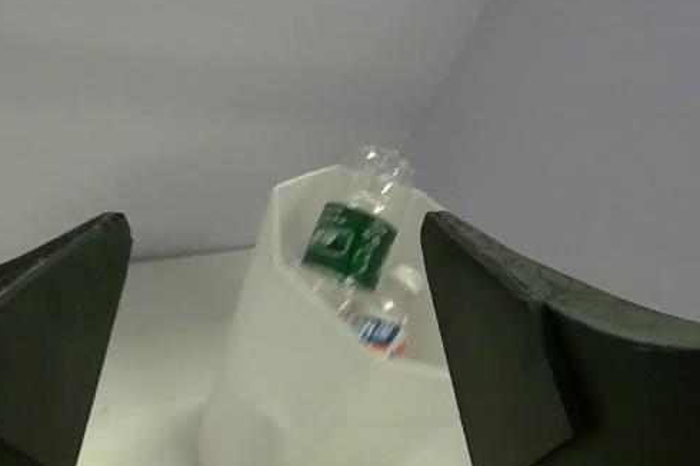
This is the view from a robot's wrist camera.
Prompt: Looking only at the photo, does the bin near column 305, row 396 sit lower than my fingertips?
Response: Yes.

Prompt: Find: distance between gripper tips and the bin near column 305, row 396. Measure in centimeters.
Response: The gap is 25.6 centimeters.

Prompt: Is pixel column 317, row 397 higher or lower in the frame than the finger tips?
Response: In the frame, pixel column 317, row 397 appears lower than the finger tips.

